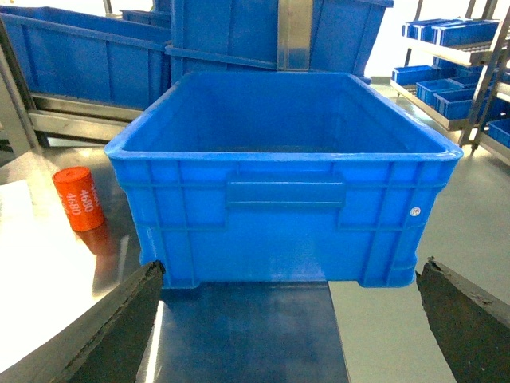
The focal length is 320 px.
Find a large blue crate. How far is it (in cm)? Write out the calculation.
Position in the image: (256, 175)
Endpoints: (118, 180), (448, 178)
Size in pixels = sqrt((448 - 118)**2 + (180 - 178)**2) = 330 px
True size ~ 30.9 cm
Depth = focal length * true size / size in pixels = 320 * 30.9 / 330 = 30.0 cm
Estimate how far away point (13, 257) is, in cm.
42.1
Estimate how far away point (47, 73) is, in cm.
81.1
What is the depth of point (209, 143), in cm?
68.4
